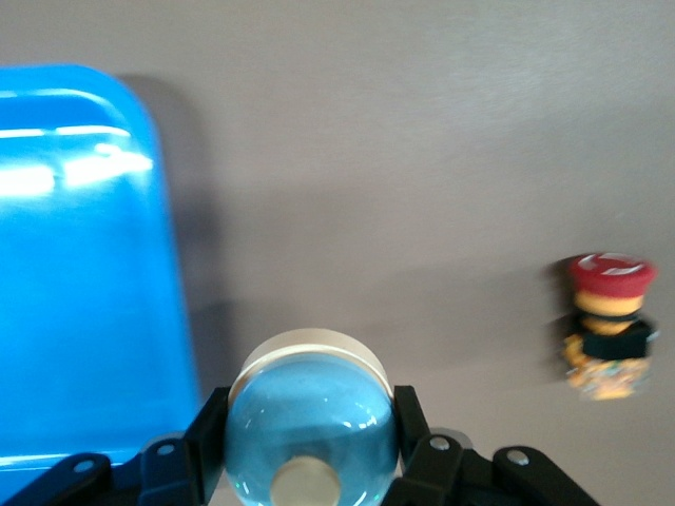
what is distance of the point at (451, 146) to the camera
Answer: approximately 0.223 meters
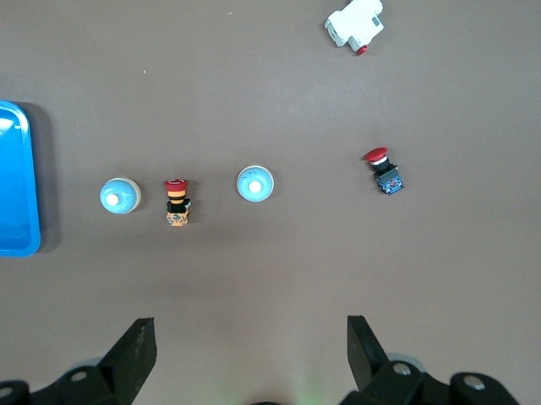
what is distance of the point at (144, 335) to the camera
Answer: approximately 0.138 meters
